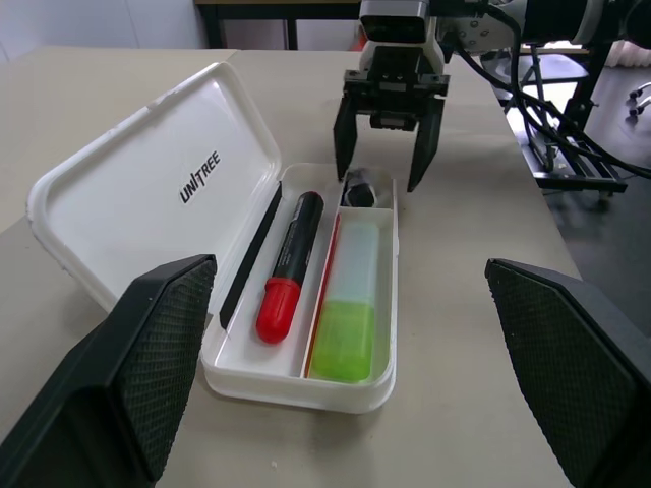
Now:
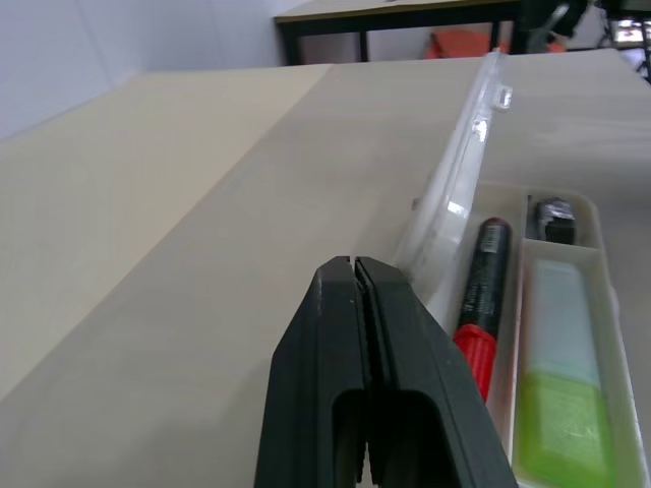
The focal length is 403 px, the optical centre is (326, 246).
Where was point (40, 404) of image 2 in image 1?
out of view
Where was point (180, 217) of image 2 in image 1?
hidden
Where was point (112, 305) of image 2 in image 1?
[2, 250]
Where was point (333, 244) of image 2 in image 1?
hidden
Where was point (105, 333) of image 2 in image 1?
out of view
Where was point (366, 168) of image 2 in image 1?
hidden
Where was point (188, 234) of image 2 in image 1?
hidden
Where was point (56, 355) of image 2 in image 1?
out of view
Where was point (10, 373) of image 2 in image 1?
out of view
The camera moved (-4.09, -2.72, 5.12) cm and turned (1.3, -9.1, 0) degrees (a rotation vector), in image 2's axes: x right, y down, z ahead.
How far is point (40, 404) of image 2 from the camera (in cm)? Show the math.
Same point in image 1: out of view, so can't triangulate
Depth by eye ≈ 18.5 cm
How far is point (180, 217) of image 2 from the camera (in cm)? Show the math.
Same point in image 1: hidden, so can't triangulate
Depth by eye ≈ 31.5 cm
